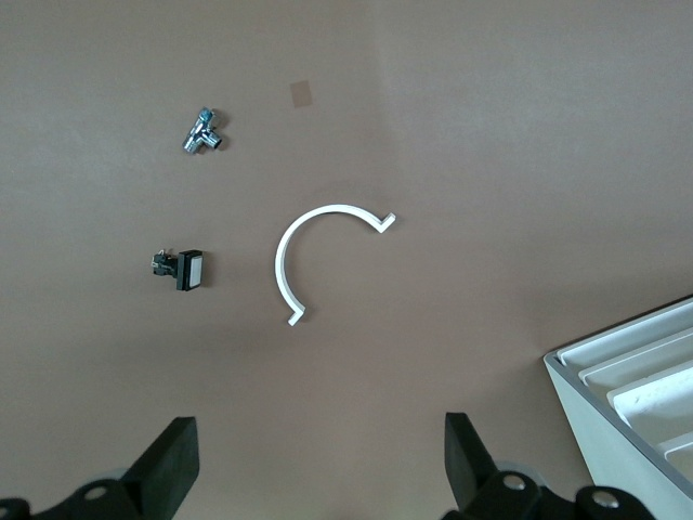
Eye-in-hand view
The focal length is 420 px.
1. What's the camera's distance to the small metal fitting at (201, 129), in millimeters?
517 mm.
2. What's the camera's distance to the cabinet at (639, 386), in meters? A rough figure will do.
0.43 m.
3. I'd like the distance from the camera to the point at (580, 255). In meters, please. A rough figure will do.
0.55 m.
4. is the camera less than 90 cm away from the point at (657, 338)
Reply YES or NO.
YES.
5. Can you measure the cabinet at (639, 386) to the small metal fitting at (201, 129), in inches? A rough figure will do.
22 in.
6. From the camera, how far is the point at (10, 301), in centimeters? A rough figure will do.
58 cm.
